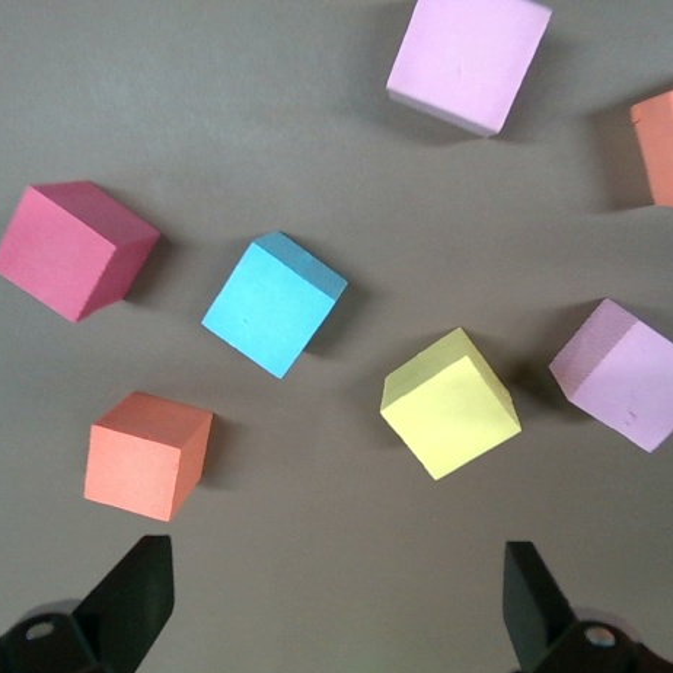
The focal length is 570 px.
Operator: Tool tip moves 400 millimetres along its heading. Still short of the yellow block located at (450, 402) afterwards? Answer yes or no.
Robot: no
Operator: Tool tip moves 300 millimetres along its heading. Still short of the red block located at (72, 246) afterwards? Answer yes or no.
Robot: no
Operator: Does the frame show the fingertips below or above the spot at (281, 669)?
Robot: above
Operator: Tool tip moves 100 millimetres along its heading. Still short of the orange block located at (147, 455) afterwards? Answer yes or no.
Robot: yes
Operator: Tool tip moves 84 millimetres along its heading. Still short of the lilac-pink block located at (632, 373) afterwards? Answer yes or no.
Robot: yes
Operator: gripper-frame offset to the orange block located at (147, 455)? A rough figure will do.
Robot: left by 140 millimetres, then down by 22 millimetres, then forward by 206 millimetres
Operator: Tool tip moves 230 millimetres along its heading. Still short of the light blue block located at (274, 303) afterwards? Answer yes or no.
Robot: no
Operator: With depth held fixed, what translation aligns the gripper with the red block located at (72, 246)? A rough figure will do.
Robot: left by 167 millimetres, then up by 111 millimetres
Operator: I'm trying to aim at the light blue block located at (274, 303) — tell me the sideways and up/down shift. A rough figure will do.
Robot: left by 49 millimetres, then up by 78 millimetres
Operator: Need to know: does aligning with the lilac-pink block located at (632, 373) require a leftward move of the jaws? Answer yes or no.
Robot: no
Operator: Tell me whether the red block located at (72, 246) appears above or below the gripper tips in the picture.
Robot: above
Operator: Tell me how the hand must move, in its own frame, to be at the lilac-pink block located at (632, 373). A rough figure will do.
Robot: right by 160 millimetres, then up by 38 millimetres, then forward by 166 millimetres
